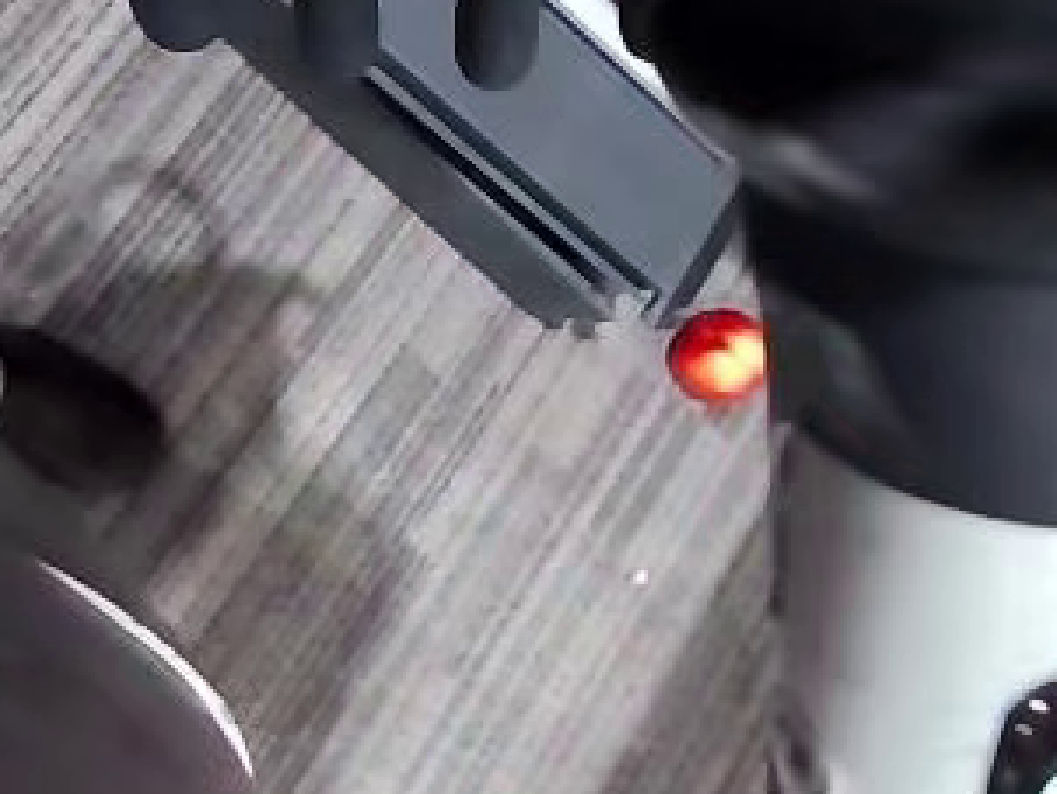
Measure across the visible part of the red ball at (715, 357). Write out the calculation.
True span ≈ 6.0 cm
Edges: (715, 309), (715, 407)
Apparent span = 407 - 309 = 98 px
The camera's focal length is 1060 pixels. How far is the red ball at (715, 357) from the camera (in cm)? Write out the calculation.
Distance = focal length · true span / apparent span = 1060 · 6.0 / 98 = 64.9 cm
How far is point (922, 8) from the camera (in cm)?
5.9
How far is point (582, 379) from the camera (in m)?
0.664
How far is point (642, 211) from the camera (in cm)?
52.5
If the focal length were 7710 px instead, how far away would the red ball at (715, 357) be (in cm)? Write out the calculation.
Distance = focal length · true span / apparent span = 7710 · 6.0 / 98 = 472.0 cm
